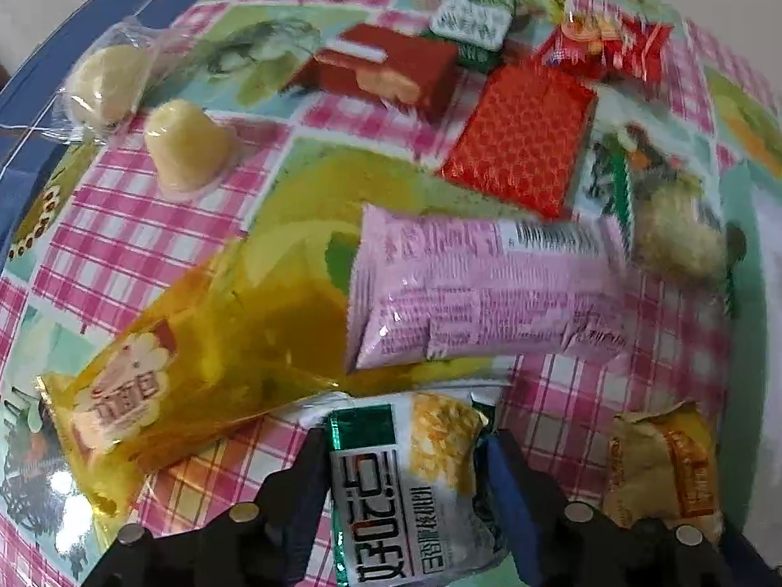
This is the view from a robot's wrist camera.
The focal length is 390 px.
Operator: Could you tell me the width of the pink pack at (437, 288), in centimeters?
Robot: 4.4cm
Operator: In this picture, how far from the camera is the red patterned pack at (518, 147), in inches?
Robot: 6.2in
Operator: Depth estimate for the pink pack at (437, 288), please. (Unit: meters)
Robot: 0.116m
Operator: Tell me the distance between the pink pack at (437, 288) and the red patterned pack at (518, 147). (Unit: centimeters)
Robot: 9.2cm
